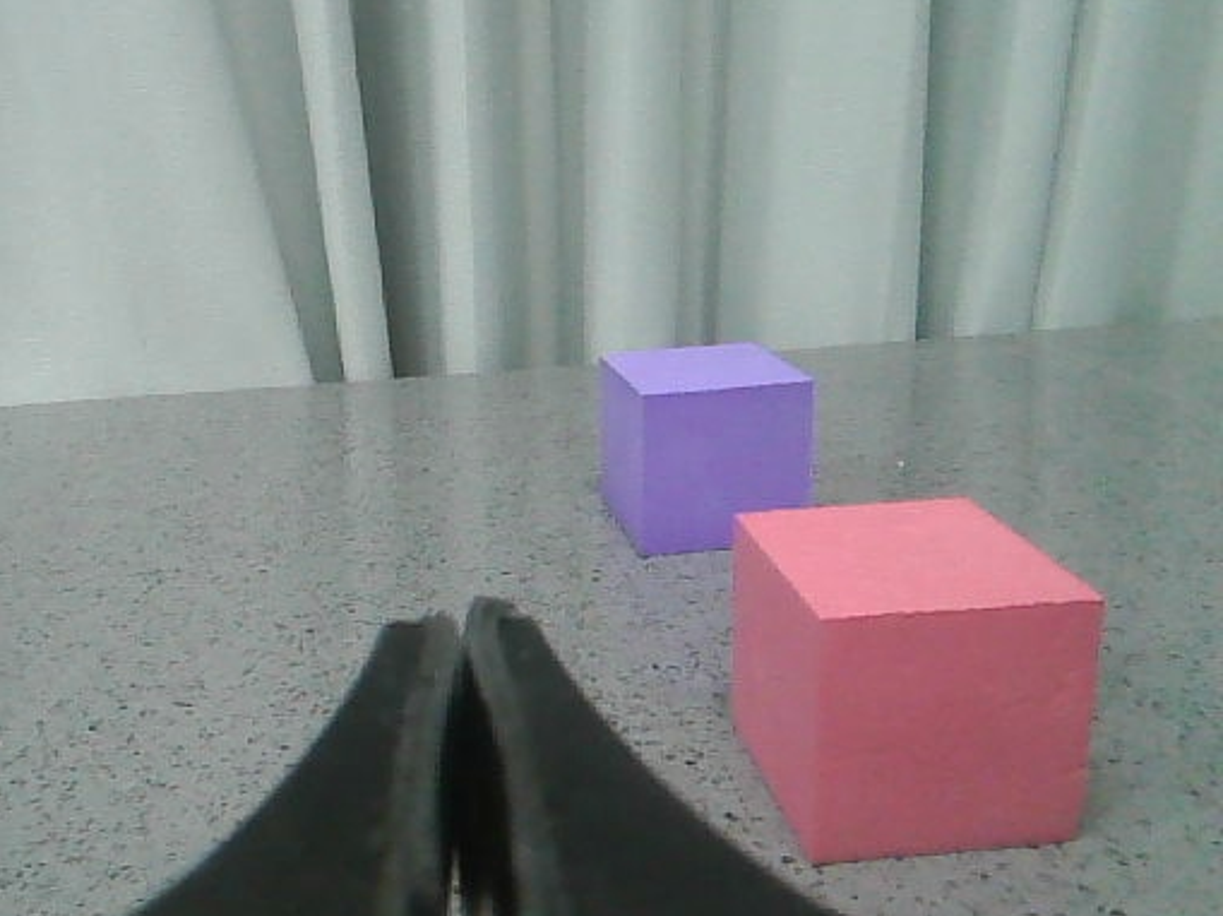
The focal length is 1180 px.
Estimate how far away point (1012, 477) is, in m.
0.468
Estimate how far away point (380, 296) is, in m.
0.663
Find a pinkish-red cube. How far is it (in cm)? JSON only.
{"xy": [916, 650], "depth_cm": 24.2}
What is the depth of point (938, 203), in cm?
68.6
